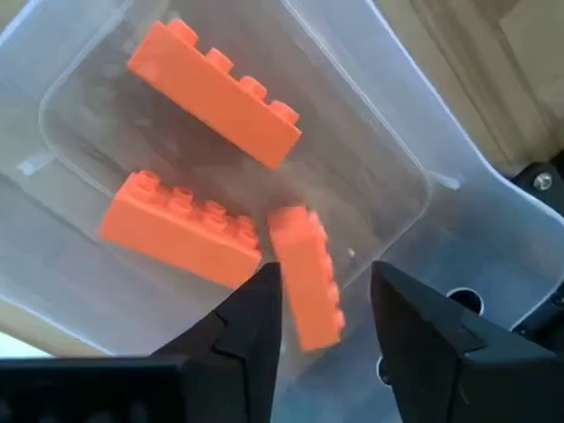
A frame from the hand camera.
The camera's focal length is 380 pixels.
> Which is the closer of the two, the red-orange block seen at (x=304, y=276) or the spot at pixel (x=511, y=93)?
Looks like the red-orange block seen at (x=304, y=276).
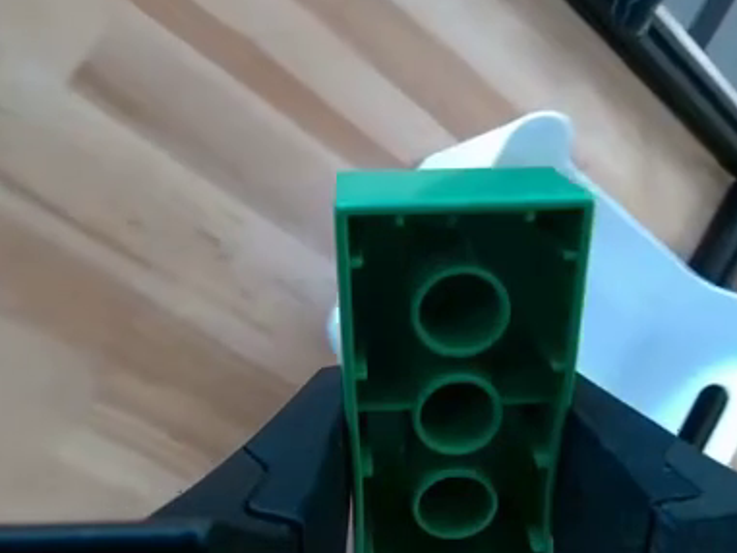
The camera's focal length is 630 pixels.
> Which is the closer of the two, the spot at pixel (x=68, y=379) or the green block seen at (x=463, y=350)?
Looks like the green block seen at (x=463, y=350).
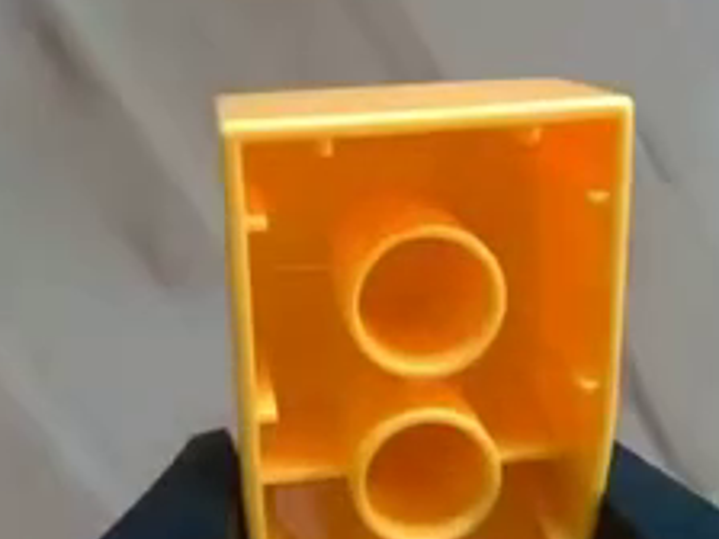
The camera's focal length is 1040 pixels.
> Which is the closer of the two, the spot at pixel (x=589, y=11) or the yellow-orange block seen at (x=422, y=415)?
Looks like the yellow-orange block seen at (x=422, y=415).
